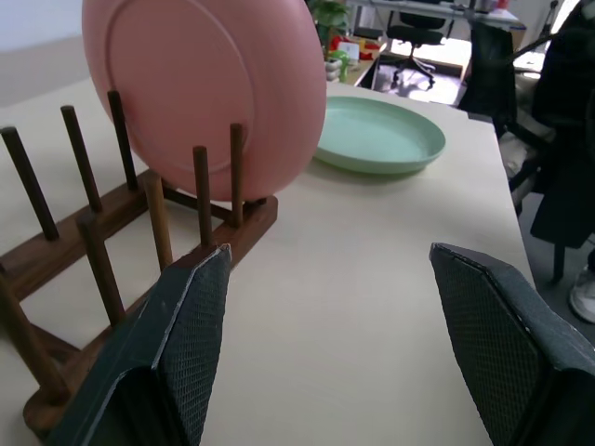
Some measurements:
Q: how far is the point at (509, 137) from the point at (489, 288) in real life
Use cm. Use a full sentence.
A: In the real scene, the point at (489, 288) and the point at (509, 137) are separated by 122.9cm, point to point.
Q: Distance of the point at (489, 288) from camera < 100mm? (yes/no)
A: yes
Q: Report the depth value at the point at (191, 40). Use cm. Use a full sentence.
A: The distance from the camera to the point at (191, 40) is 21.4cm.
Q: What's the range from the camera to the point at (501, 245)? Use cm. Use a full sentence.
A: The range from the camera to the point at (501, 245) is 31.3cm.
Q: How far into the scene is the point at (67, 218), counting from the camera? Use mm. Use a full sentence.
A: The distance between the lens and the point at (67, 218) is 262mm.
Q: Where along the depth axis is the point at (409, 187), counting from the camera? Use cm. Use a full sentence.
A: The distance from the camera to the point at (409, 187) is 37.7cm.
